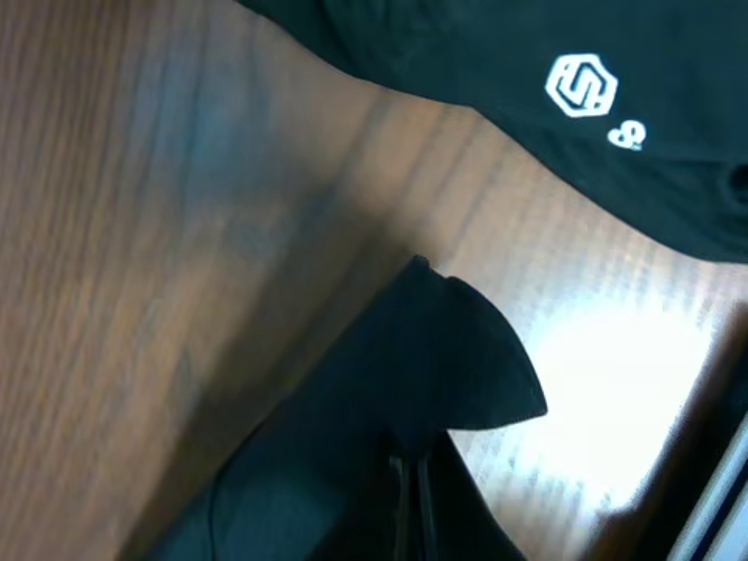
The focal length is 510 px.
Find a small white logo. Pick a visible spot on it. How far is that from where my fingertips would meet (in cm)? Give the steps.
Where the fingertips would meet: at (407, 464), depth ≈ 9.5 cm
Small white logo: at (580, 86), depth ≈ 17.4 cm
Ahead = object depth - fingertip depth = 17.4 - 9.5 = 7.9 cm
Right of the fingertips ≈ 6.0 cm
Down from the fingertips ≈ -10.1 cm
Straight-line distance = √(ahead² + right² + down²) = √(7.9² + 6.0² + (-10.1)²) = 14.2 cm
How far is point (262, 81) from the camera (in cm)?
18.7
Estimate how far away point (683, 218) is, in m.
0.186
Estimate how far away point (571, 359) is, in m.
0.202
